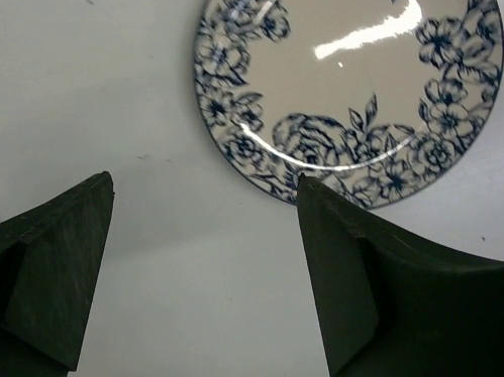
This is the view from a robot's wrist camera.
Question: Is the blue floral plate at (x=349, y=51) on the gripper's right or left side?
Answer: For the blue floral plate at (x=349, y=51), it's right.

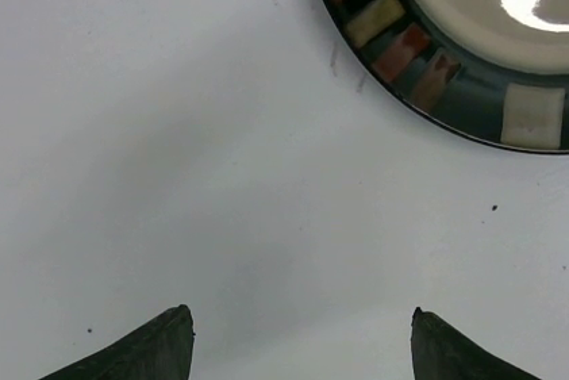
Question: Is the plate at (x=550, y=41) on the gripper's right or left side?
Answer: For the plate at (x=550, y=41), it's right.

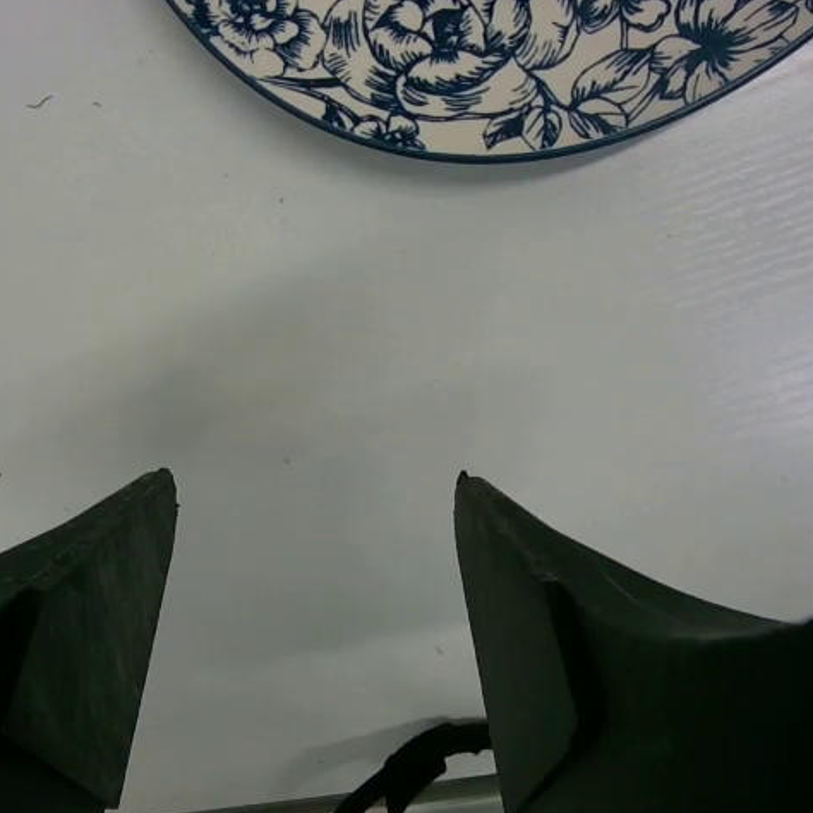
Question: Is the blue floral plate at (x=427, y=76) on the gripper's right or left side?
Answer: For the blue floral plate at (x=427, y=76), it's right.

